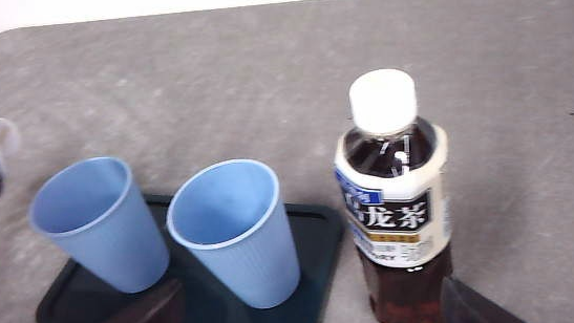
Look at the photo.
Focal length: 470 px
Given a maximum jaw aperture of 20 centimeters, is the cups too wide to be grasped between the jaws? (yes/no)
Answer:
No
Please say which way the cups must be moved horizontally for it to be centred in this photo.
Answer:
Right
